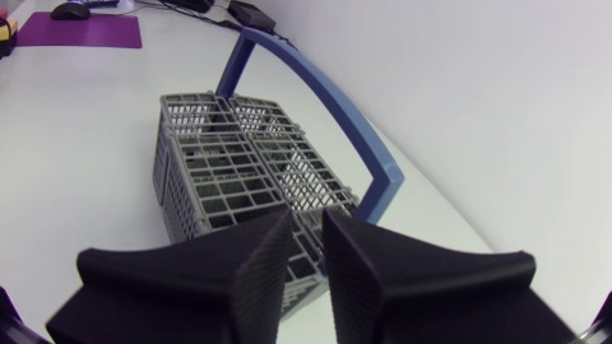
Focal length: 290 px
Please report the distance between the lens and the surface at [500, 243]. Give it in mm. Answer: About 541 millimetres.
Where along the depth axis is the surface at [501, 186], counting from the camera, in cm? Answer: About 53.5 centimetres.
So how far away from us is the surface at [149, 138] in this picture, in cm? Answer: About 37.6 centimetres.
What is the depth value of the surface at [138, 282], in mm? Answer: About 40 millimetres.
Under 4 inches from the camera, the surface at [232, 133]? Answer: Nope.
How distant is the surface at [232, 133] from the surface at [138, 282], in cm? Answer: About 23.6 centimetres.
